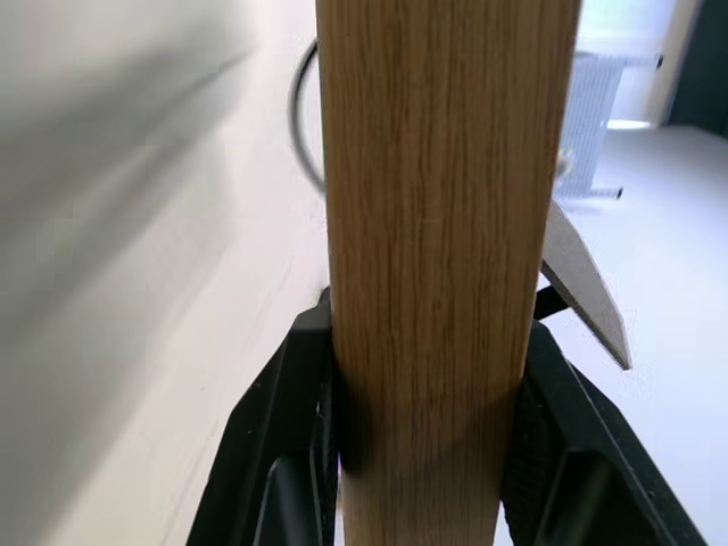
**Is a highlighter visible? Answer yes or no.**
No.

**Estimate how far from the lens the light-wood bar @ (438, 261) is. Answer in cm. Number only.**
6.3

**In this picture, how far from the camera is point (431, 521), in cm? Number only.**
8.3

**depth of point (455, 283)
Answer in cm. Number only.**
6.4

